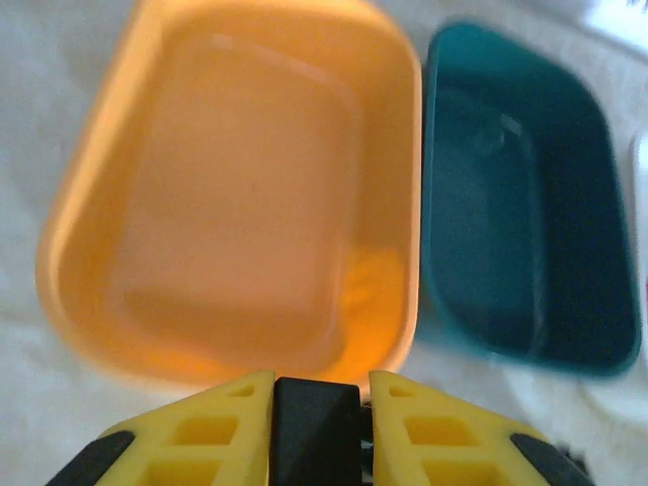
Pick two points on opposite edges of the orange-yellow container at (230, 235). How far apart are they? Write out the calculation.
Physical span ≈ 16.7 cm
Opposite edges: (62, 189), (418, 195)
Span in pixels = √((418 - 62)² + (195 - 189)²) = 356 px
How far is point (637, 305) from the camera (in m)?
0.250
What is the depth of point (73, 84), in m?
0.238
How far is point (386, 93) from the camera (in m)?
0.268
